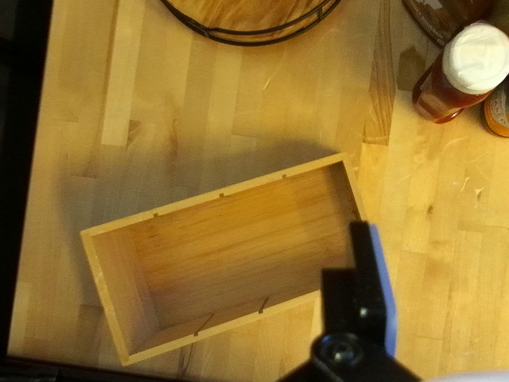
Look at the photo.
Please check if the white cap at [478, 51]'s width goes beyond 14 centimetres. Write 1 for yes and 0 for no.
0
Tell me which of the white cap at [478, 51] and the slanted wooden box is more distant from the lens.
the slanted wooden box
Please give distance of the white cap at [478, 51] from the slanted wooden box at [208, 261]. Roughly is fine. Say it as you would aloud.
thirty-four centimetres
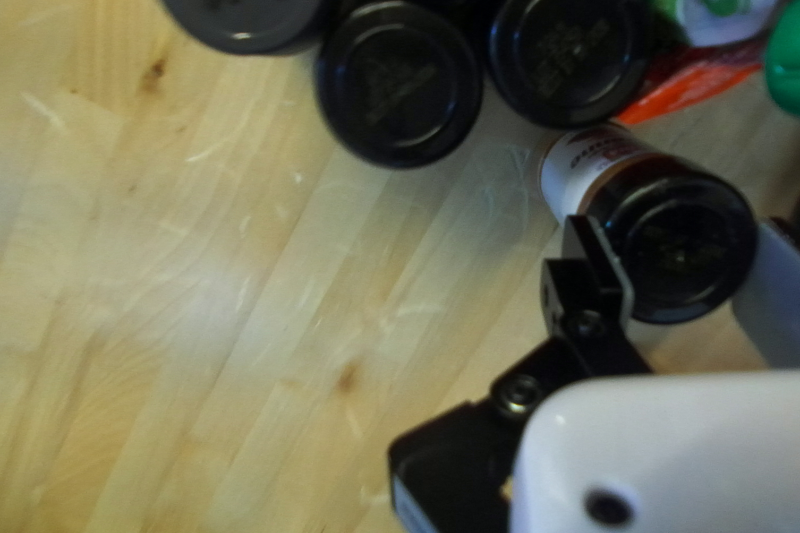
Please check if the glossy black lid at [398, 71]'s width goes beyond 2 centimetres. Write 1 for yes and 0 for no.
1
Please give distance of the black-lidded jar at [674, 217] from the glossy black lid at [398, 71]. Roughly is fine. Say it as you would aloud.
eight centimetres
